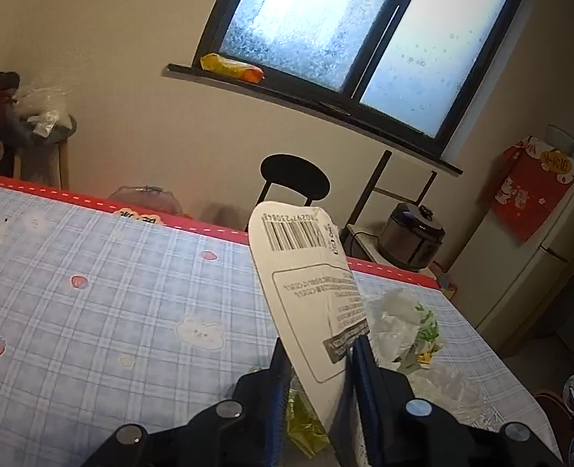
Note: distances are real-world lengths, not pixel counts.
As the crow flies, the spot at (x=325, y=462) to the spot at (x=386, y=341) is 0.17m.
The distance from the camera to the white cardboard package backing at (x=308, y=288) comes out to 0.11m.
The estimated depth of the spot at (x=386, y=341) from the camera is 0.26m.
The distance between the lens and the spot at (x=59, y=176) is 1.08m.
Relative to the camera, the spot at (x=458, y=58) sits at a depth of 1.46m.
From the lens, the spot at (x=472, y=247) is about 1.80m away.
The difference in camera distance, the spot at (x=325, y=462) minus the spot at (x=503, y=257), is -1.27m.
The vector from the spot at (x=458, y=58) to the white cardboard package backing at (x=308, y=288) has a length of 1.92m.
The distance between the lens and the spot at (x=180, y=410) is 0.30m.
